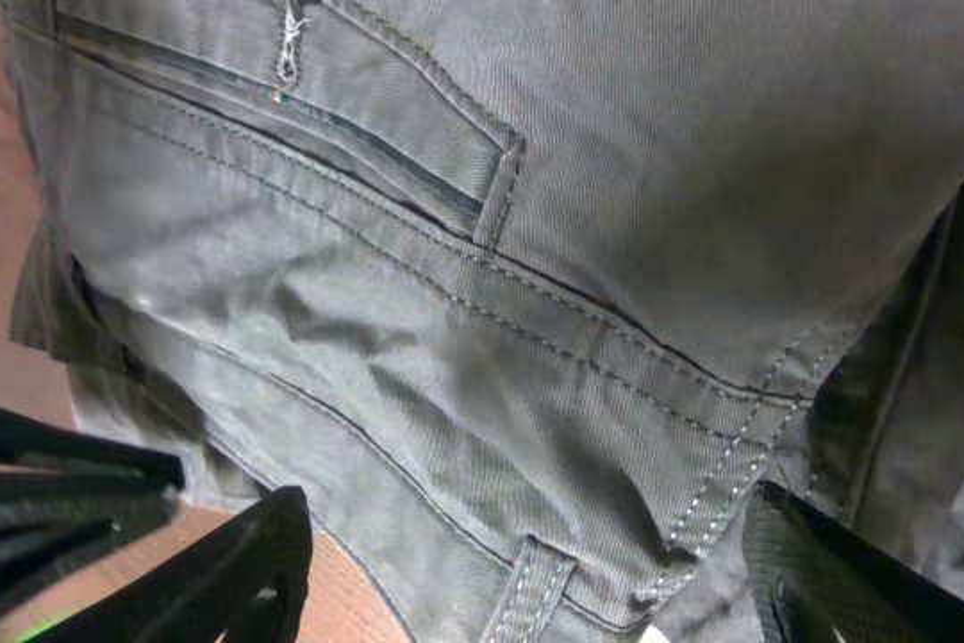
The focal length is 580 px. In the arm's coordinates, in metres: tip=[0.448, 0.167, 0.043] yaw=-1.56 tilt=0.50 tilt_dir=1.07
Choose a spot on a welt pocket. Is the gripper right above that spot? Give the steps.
Welt pocket: at (363, 115)
Going straight down, the gripper lands at: (552, 497)
Error right in the picture ~ -0.044 m
Error up in the picture ~ 0.069 m
Picture right, in the arm's axes = (cos(yaw), sin(yaw)) = (cos(-1.56), sin(-1.56)) = (0.011, -1.000)
Picture up, in the arm's axes = (-sin(yaw), cos(yaw)) = (1.000, 0.011)
Move = error right * picture right + error up * picture up = -0.044 * (0.011, -1.000) + 0.069 * (1.000, 0.011) = (0.069, 0.045) m
Goal = tip + move = (0.448, 0.167) + (0.069, 0.045) = (0.517, 0.212) m
Length of the move = sqrt(0.069**2 + 0.045**2) = 0.082 m
Lined up (within 0.02 m)? 0.082 >= 0.02, so no
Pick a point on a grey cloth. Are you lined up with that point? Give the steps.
Grey cloth: at (490, 268)
Going straight down, the gripper lands at: (552, 497)
Error right in the picture ~ -0.012 m
Error up in the picture ~ 0.041 m
Picture right, in the arm's axes = (cos(yaw), sin(yaw)) = (cos(-1.56), sin(-1.56)) = (0.011, -1.000)
Picture up, in the arm's axes = (-sin(yaw), cos(yaw)) = (1.000, 0.011)
Move = error right * picture right + error up * picture up = -0.012 * (0.011, -1.000) + 0.041 * (1.000, 0.011) = (0.041, 0.012) m
Goal = tip + move = (0.448, 0.167) + (0.041, 0.012) = (0.489, 0.179) m
Length of the move = sqrt(0.041**2 + 0.012**2) = 0.043 m
Lined up (within 0.02 m)? 0.043 >= 0.02, so no
